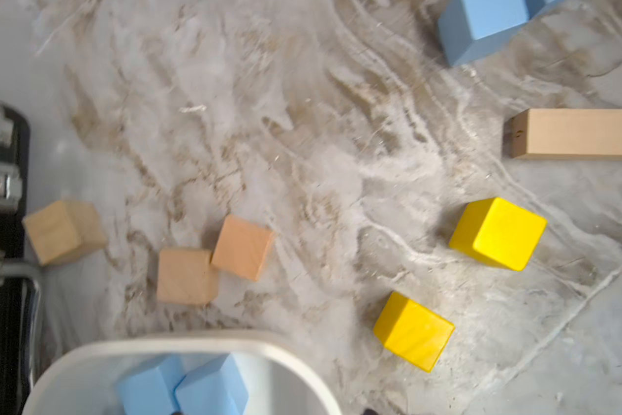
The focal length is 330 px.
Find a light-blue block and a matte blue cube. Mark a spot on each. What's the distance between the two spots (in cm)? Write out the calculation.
Light-blue block: at (482, 17), depth ≈ 17.8 cm
Matte blue cube: at (144, 389), depth ≈ 19.3 cm
Gap in the image plane ≈ 27.0 cm
Depth gap = 19.3 − 17.8 = 1.5 cm
Total distance = √(gap in the image plane² + depth gap²) = √(27.0² + 1.5²) = 27.0 cm
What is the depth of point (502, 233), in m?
0.179
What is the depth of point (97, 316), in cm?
22.8
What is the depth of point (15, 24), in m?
0.230
